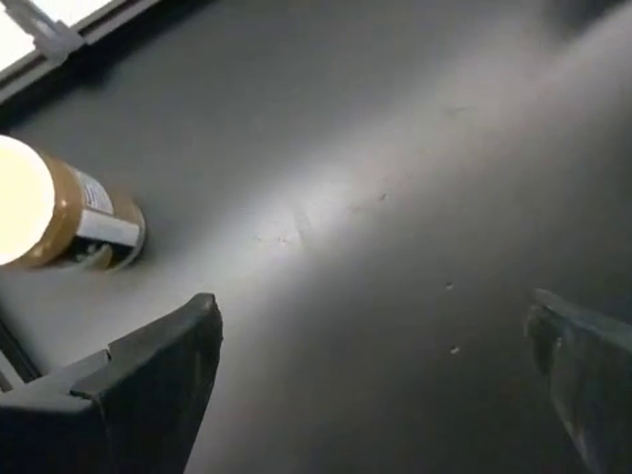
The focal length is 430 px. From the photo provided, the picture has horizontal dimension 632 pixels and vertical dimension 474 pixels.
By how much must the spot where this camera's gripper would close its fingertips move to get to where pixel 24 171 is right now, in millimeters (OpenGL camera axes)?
(-145, 49, -86)

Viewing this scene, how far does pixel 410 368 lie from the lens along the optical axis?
29.2 centimetres

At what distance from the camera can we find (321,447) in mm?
285

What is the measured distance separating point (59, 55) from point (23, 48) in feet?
0.098

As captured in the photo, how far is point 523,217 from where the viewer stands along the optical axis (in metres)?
0.306

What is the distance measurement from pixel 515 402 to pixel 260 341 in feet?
0.601

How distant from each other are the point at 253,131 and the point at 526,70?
21.3cm

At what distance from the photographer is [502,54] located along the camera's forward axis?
0.321 m

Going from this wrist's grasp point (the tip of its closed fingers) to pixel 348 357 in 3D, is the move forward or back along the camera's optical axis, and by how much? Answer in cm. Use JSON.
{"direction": "forward", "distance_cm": 18.4}

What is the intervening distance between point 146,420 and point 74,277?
0.268 metres

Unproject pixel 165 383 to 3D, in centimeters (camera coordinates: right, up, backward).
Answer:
(-2.6, -2.6, -7.5)

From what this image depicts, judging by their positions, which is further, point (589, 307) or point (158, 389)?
point (589, 307)

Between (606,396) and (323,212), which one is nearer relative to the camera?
(606,396)

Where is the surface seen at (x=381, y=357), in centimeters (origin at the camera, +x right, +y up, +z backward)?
(4.5, -8.3, -29.3)

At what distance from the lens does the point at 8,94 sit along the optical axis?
0.967 feet

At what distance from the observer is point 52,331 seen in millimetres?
295

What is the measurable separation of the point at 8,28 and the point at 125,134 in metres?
0.106

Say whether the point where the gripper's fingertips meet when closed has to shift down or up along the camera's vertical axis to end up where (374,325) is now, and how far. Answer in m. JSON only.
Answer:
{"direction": "down", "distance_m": 0.042}

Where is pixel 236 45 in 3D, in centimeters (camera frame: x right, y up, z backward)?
(-5.9, 14.2, -32.0)

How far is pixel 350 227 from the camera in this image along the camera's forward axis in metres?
0.304

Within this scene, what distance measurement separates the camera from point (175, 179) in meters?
0.307

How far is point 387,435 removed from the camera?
0.940 ft

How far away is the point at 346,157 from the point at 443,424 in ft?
0.654

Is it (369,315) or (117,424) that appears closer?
(117,424)

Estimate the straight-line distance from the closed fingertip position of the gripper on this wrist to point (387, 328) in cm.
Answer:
19.5
